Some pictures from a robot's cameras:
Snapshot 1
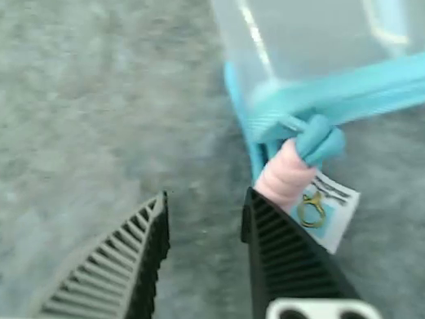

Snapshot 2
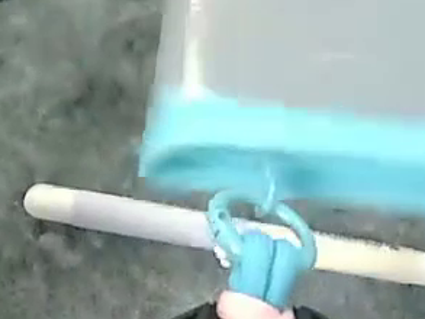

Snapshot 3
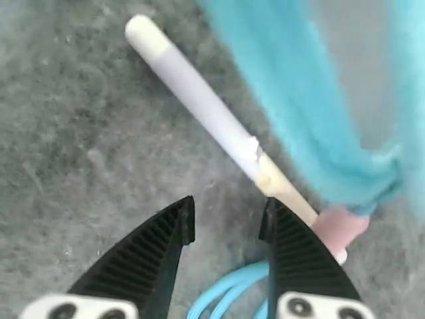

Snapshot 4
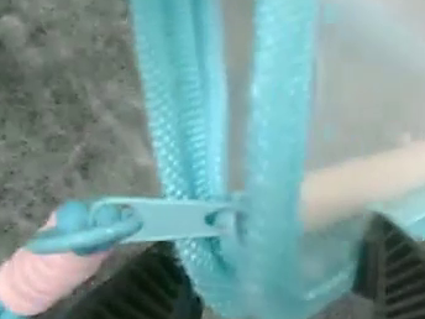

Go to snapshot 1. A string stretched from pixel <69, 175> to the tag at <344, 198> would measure 11.6 cm.
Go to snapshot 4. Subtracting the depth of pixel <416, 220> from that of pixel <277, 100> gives -5.7 cm.
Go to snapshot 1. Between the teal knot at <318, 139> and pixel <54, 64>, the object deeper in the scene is pixel <54, 64>.
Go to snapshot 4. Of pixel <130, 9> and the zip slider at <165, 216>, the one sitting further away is pixel <130, 9>.
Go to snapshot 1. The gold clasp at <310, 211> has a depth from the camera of 15.0 cm.
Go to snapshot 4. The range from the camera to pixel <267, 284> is 11.8 cm.
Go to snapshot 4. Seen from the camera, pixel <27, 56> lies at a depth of 16.3 cm.
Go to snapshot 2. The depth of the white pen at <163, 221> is 21.7 cm.
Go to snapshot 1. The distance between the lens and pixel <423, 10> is 17.2 cm.
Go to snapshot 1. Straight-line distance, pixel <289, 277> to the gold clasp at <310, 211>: 6.2 cm.
